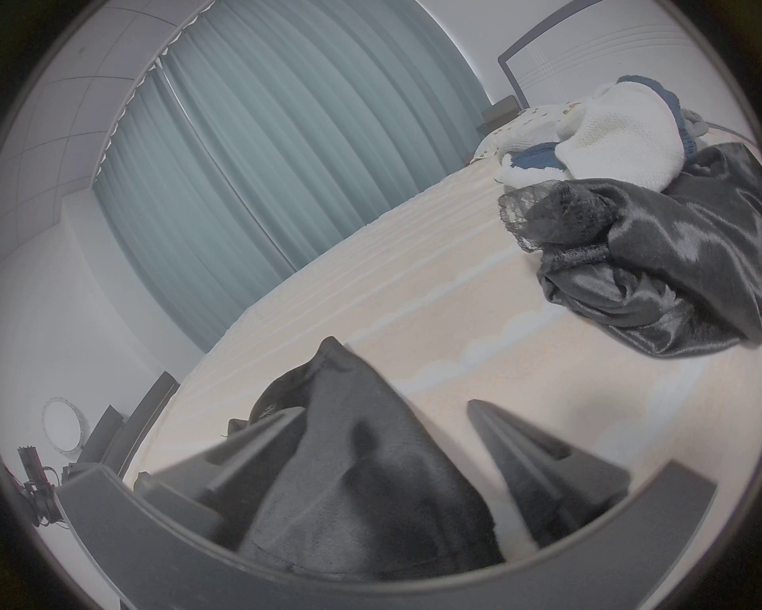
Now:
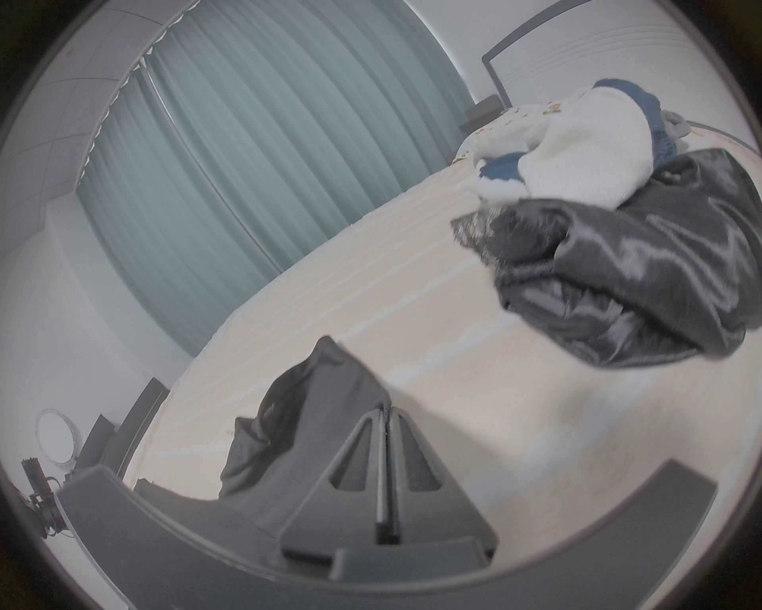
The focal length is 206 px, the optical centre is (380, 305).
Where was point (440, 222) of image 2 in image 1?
[465, 217]
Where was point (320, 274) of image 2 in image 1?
[338, 271]
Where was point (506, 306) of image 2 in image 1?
[551, 297]
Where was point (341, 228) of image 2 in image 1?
[358, 227]
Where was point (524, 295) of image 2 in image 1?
[576, 282]
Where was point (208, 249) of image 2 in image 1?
[224, 246]
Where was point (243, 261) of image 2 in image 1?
[258, 259]
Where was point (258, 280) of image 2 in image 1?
[272, 278]
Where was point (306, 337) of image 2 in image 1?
[324, 332]
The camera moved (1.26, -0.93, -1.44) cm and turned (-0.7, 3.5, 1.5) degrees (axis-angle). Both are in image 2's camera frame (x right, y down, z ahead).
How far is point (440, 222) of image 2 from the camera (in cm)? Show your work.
In image 1: (465, 217)
Lens distortion: too large to triangulate
Depth by eye ~ 29.9 cm
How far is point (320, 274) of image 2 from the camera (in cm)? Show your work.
In image 1: (338, 271)
Lens distortion: small
With the camera's turn undone = (338, 271) rotated by (0.7, -3.5, -1.5) degrees = (324, 269)
Shift in y = 269 - 274 = -5 px, too small to triangulate
Depth by eye ~ 46.7 cm
